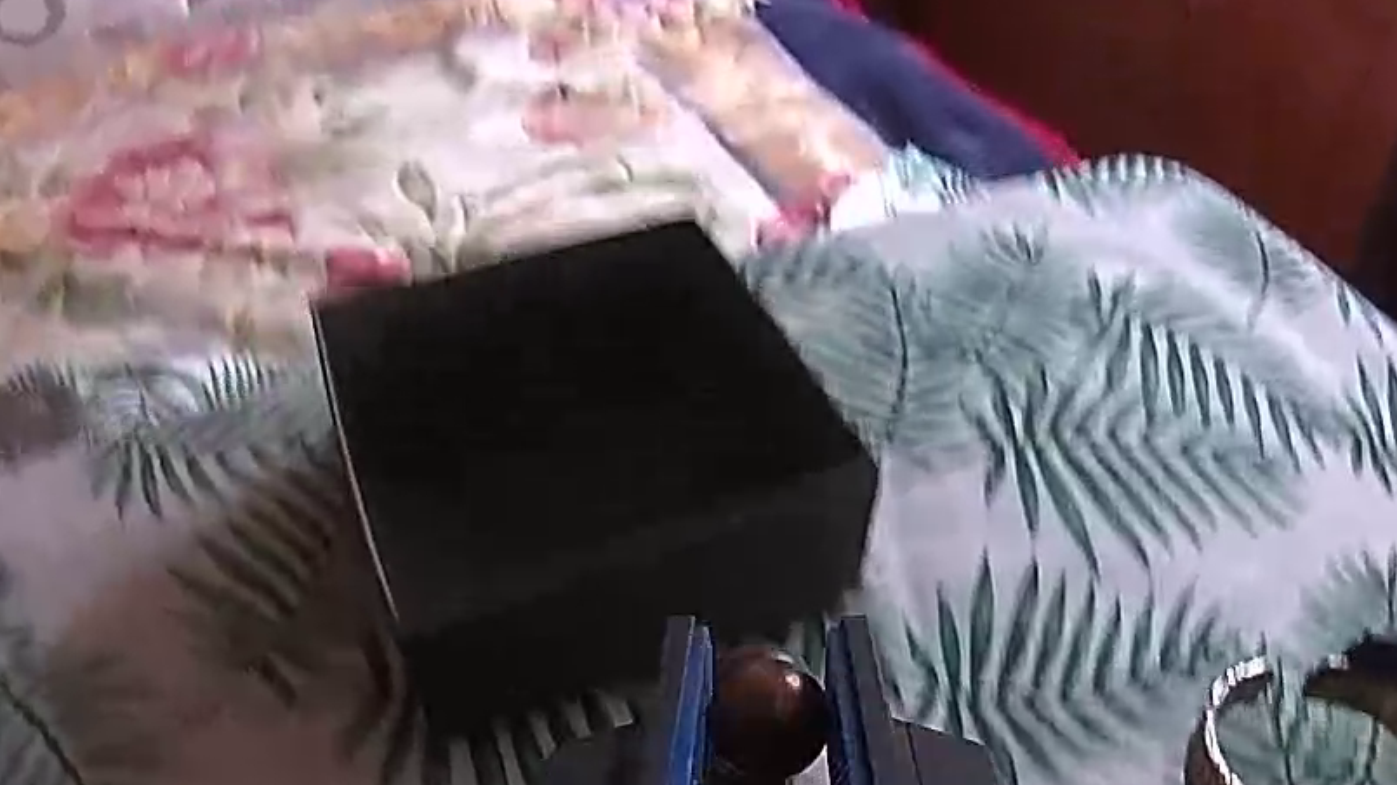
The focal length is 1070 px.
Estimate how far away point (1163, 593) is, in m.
0.314
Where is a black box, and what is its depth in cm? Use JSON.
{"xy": [582, 445], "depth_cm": 27.4}
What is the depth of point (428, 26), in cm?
126.8
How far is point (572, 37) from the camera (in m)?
1.260
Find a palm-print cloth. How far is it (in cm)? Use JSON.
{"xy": [61, 704], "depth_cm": 25.4}
